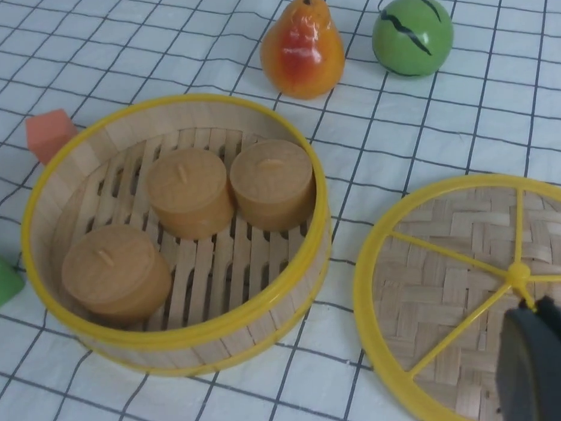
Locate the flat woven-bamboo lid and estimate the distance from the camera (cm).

(455, 233), 40.6 centimeters

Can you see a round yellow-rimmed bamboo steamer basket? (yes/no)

yes

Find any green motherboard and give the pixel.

not in the image

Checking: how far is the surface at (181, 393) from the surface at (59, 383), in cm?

approximately 9.2 centimeters

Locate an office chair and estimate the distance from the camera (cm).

not found

